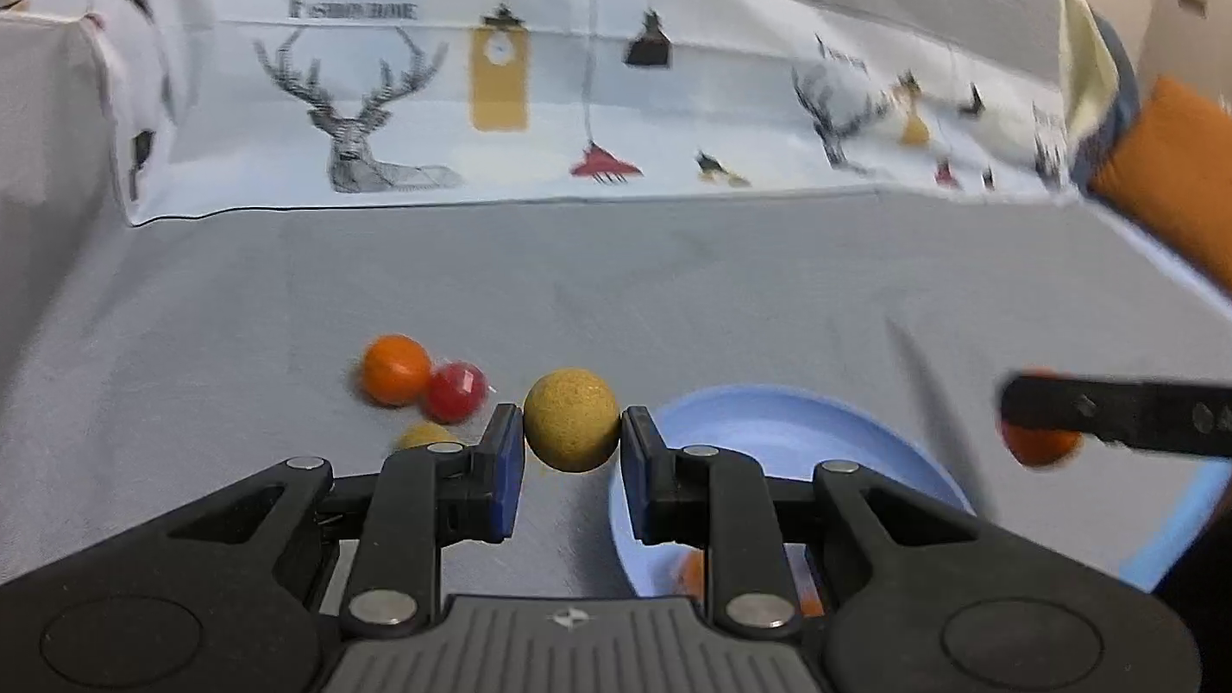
> Would a camera move just long enough to touch the red fruit @ (457, 391) be too short to touch the small yellow fruit @ (571, 418)?
No
> Towing the small yellow fruit @ (571, 418) and the red fruit @ (457, 391) away from the lens together, is the small yellow fruit @ (571, 418) the trailing one?
Yes
